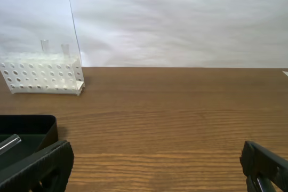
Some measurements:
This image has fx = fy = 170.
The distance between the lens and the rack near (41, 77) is 43.0 centimetres.
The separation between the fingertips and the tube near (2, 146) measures 34.0 centimetres.
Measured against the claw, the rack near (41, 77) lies left.
